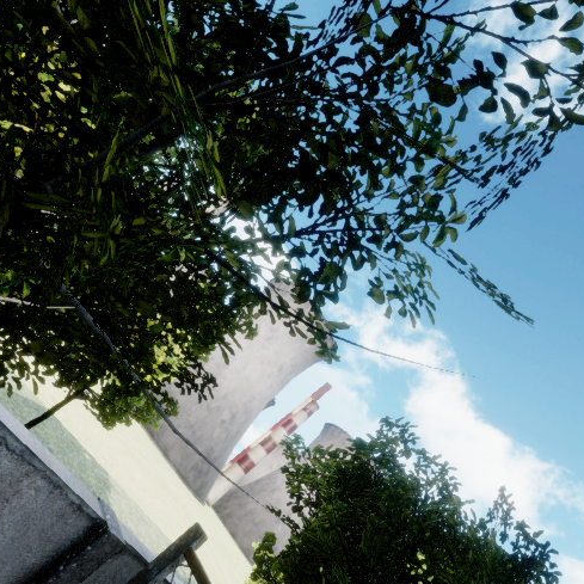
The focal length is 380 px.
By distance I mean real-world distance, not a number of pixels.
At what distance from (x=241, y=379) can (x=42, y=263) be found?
3009 inches

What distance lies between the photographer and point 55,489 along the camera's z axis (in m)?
1.48

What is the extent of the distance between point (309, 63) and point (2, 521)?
11.7 ft

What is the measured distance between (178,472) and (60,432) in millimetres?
54104

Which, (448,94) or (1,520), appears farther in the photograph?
(448,94)

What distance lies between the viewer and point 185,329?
4.18 metres

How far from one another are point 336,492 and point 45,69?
35.5ft

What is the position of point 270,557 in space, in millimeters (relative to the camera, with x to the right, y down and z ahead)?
(-1034, 12385, 16712)

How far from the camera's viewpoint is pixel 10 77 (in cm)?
346

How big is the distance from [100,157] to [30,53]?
85 centimetres

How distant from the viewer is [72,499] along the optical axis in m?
1.53

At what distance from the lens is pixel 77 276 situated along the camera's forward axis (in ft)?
12.4

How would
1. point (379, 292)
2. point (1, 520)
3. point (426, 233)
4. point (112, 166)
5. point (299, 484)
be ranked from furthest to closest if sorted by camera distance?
point (299, 484), point (112, 166), point (379, 292), point (426, 233), point (1, 520)

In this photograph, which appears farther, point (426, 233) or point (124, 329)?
point (124, 329)

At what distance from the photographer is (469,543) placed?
10520mm

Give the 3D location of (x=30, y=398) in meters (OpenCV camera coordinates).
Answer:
(-11.84, 4.84, 16.25)

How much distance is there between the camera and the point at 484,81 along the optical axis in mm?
2408

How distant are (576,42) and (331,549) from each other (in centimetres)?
1086

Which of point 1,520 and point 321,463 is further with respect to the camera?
point 321,463

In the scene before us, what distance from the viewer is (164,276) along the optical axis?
4.43 meters

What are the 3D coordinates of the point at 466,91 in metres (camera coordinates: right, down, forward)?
(1.07, -1.23, 2.57)

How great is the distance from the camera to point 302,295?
4.93 meters

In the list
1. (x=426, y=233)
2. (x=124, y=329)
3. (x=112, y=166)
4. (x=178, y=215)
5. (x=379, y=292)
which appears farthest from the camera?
(x=178, y=215)
